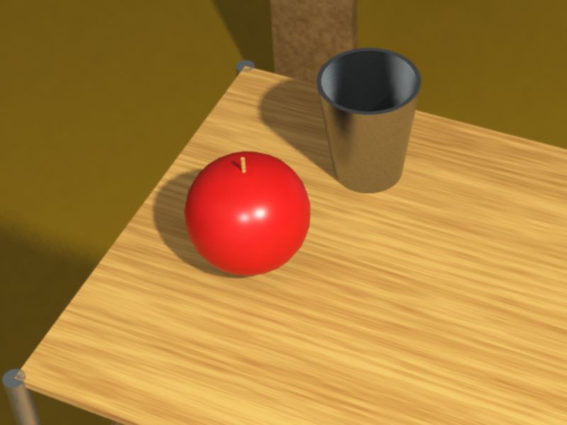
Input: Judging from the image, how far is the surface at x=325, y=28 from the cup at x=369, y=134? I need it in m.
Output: 1.7
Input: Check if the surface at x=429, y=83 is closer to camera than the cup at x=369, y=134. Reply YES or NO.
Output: NO
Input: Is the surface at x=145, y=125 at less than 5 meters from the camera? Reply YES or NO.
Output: YES
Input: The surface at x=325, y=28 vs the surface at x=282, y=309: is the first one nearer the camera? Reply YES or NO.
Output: NO
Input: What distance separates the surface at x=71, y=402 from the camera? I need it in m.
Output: 0.7
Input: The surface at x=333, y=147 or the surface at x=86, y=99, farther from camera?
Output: surface at x=86, y=99
